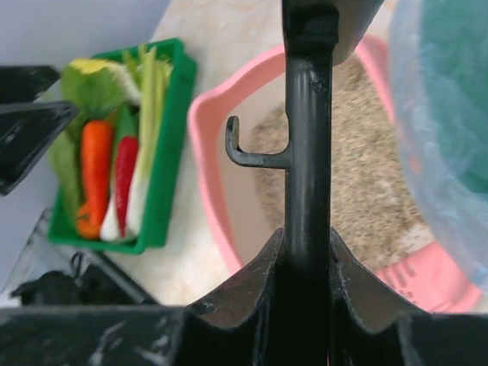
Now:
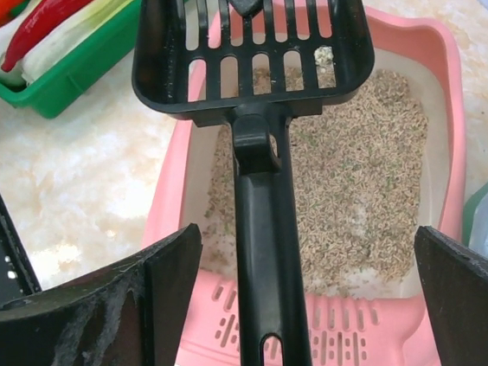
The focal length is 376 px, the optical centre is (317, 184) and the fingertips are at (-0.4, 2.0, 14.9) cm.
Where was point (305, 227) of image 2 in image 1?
[347, 222]
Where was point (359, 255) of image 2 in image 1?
[398, 220]
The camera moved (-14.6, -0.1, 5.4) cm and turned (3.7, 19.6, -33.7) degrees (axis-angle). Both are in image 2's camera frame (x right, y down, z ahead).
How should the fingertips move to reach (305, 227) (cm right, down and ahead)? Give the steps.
In image 1: (347, 222)
Lens distortion: small
Corrected for the turn = (347, 222) rotated by (-3.7, -19.6, 33.7) degrees = (188, 220)
Shift in x = 188 - 305 = -117 px
Pixels from centre = 188 - 317 = -129 px
Depth = (focal length * move right - pixels from centre * move ahead) / shift = (376 * (-14.6) - (-129) * 5.4) / (-117) = (-5489.6 - (-696.6)) / (-117) = -4793 / (-117) = 41.0 cm
Right of the camera = (x - centre x) * depth / focal length = (305 - 317) * 41.0 / 376 = -1.3 cm
Down from the camera = (y - centre y) * depth / focal length = (227 - 184) * 41.0 / 376 = 4.7 cm
Offset = (right, down, depth) - fingertips = (-1.3, 4.7, 41.0) - (-0.4, 2.0, 14.9) = (-0.9, 2.7, 26.1) cm
Is that point where the fingertips would close? no
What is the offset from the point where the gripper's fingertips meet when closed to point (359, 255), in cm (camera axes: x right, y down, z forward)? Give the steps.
In image 1: (398, 220)
Lens distortion: small
Corrected for the turn = (398, 220) rotated by (-3.7, -19.6, 33.7) degrees = (234, 245)
Shift in x = 234 - 359 = -125 px
Pixels from centre = 234 - 317 = -83 px
Depth = (focal length * move right - pixels from centre * move ahead) / shift = (376 * (-14.6) - (-83) * 5.4) / (-125) = (-5489.6 - (-448.2)) / (-125) = -5041.4 / (-125) = 40.3 cm
Right of the camera = (x - centre x) * depth / focal length = (359 - 317) * 40.3 / 376 = 4.5 cm
Down from the camera = (y - centre y) * depth / focal length = (255 - 184) * 40.3 / 376 = 7.6 cm
Offset = (right, down, depth) - fingertips = (4.5, 7.6, 40.3) - (-0.4, 2.0, 14.9) = (4.9, 5.6, 25.4) cm
Is that point where the fingertips would close? no
